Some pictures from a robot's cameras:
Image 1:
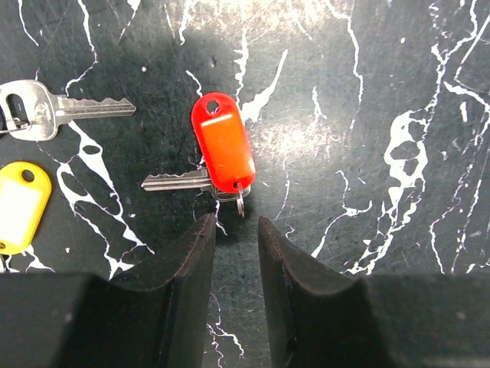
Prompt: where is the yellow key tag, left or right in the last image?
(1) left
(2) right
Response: 1

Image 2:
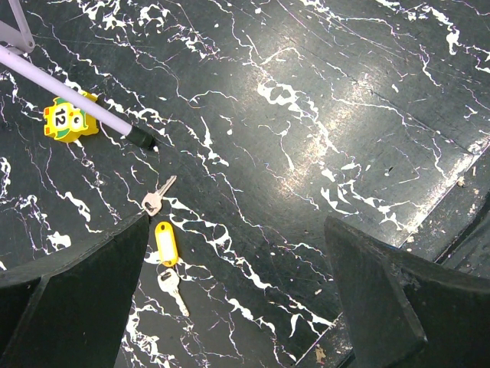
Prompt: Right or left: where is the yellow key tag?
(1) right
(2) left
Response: 2

